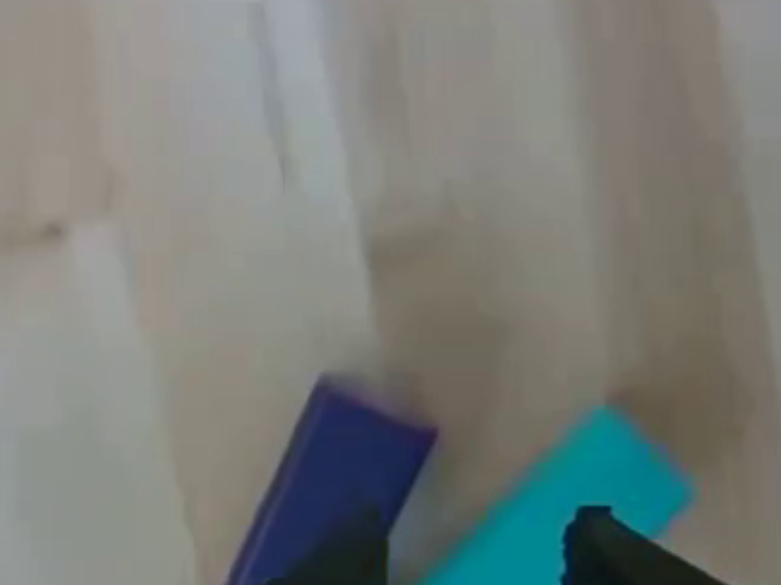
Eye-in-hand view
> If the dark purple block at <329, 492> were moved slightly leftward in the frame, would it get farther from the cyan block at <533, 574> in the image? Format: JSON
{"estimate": "yes"}
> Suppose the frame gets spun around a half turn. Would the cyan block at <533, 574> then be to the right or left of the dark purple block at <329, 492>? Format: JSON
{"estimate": "left"}
